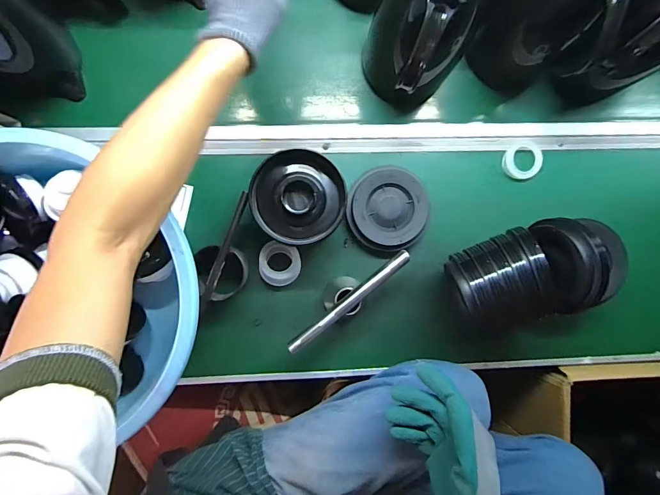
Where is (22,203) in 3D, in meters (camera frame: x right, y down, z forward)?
(-0.360, -0.052, 0.433)

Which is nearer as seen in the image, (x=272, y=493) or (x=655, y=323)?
(x=272, y=493)

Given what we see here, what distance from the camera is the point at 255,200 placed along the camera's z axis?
1.559ft

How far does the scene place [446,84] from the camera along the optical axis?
614 mm

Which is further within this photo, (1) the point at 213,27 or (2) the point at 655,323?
(2) the point at 655,323

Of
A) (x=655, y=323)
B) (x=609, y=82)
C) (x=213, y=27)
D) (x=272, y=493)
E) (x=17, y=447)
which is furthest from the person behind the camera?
(x=655, y=323)

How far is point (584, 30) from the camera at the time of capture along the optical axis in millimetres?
451

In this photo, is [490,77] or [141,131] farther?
[490,77]

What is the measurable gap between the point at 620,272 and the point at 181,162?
1.916 feet

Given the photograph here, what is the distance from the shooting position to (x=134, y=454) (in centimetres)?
58.7

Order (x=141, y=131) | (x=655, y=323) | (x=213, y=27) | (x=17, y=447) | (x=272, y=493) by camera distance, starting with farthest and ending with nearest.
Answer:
(x=655, y=323) → (x=272, y=493) → (x=213, y=27) → (x=141, y=131) → (x=17, y=447)

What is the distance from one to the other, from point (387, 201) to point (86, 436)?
0.436 meters

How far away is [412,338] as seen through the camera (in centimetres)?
56.4

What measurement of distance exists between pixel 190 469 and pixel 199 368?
145 mm

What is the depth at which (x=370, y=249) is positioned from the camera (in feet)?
1.831

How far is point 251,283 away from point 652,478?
0.804 m

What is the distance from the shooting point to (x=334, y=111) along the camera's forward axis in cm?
56.2

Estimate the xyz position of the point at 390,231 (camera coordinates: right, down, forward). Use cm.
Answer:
(8.8, -2.4, 53.9)

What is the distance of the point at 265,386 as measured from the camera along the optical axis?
0.640 m

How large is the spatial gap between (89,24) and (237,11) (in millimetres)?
320

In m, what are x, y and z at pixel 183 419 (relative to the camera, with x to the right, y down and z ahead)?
(-0.239, 0.281, 0.602)

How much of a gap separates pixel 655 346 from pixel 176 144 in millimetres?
861

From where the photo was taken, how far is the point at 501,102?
2.060ft
